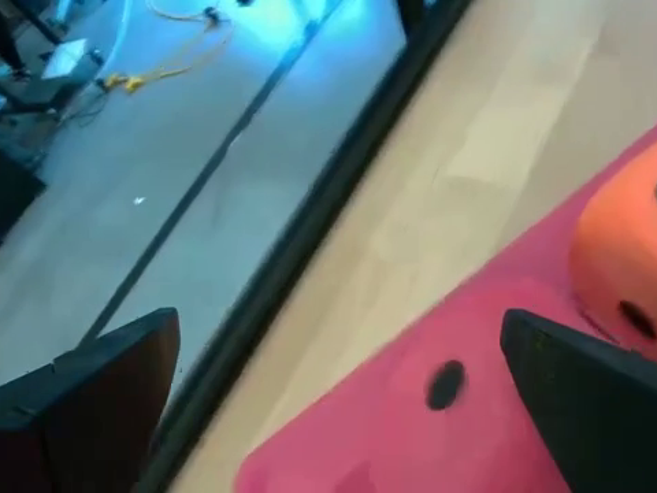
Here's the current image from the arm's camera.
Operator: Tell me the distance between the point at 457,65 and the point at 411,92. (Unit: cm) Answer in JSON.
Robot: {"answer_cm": 4.5}
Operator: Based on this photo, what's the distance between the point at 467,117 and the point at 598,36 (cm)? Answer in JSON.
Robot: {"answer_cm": 11.3}
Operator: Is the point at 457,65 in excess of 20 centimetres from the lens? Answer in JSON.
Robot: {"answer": true}
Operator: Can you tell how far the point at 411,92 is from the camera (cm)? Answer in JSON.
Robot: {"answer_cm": 38.6}
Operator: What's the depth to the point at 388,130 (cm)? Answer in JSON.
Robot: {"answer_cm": 37.1}
